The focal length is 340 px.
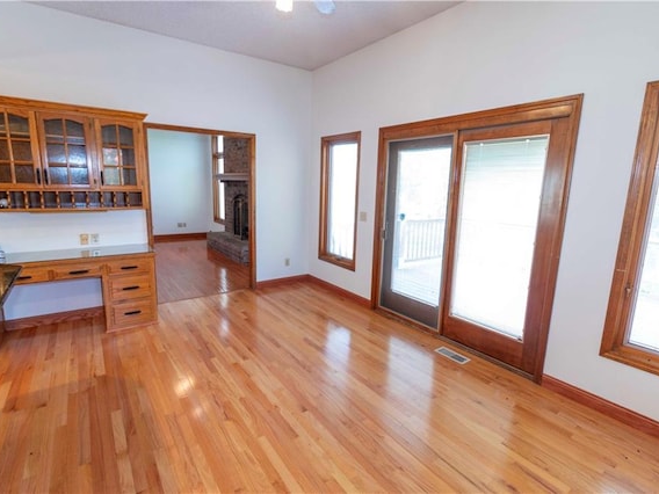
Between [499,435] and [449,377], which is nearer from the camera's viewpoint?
[499,435]

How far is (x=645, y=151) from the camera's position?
7.02 ft

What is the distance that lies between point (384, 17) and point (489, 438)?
11.8 feet

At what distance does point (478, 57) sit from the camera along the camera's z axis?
2922mm

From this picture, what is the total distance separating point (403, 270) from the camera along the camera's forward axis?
391cm

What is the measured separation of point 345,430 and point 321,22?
360cm

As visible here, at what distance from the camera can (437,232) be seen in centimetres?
350

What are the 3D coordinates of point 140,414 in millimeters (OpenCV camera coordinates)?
(-1241, 1102, 2192)

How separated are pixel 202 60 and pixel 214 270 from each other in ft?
10.5

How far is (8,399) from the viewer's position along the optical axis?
89.7 inches

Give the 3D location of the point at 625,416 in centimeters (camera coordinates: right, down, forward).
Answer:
(194, 111, 230)

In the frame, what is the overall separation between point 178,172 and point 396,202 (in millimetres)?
6378

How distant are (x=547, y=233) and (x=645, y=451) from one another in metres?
1.44

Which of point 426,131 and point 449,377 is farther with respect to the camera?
point 426,131

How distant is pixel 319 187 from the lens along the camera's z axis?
4982mm

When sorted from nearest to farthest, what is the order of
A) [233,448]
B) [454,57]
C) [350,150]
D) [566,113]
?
1. [233,448]
2. [566,113]
3. [454,57]
4. [350,150]

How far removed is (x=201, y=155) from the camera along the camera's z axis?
8.52 metres

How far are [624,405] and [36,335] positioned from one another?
4909 millimetres

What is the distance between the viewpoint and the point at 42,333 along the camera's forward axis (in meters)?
3.29

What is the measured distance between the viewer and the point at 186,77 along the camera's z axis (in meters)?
3.91

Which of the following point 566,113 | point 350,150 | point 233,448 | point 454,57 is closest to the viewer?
point 233,448

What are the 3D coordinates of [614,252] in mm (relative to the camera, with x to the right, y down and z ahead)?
(1864, 35, 2298)
